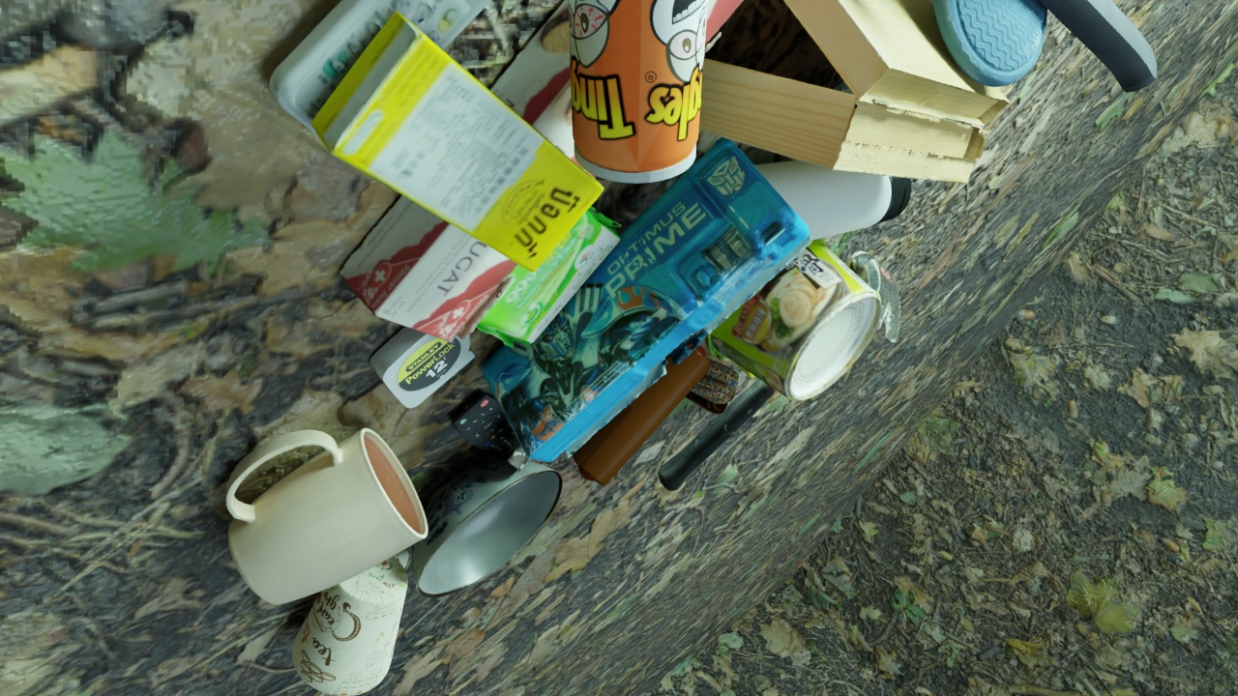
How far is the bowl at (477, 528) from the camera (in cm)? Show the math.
Edge pixels: (415, 586), (549, 466)
Actual size ≈ 15.5 cm
Apparent size = √((549 - 415)² + (586 - 466)²) = 180 px
Focal length ≈ 890 px
Distance = focal length × actual size / apparent size = 890 × 15.5 / 180 = 76.6 cm
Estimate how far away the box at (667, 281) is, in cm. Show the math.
Edge pixels: (507, 420), (771, 185)
Actual size ≈ 24.8 cm
Apparent size = √((771 - 507)² + (420 - 185)²) = 353 px
Distance = focal length × actual size / apparent size = 890 × 24.8 / 353 = 62.5 cm
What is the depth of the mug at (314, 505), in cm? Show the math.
Edge pixels: (230, 552), (403, 466)
Actual size ≈ 12.3 cm
Apparent size = √((403 - 230)² + (552 - 466)²) = 193 px
Distance = focal length × actual size / apparent size = 890 × 12.3 / 193 = 56.7 cm
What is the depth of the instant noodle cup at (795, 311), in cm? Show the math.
Edge pixels: (856, 273), (753, 376)
Actual size ≈ 12.9 cm
Apparent size = √((856 - 753)² + (376 - 273)²) = 146 px
Distance = focal length × actual size / apparent size = 890 × 12.9 / 146 = 78.6 cm
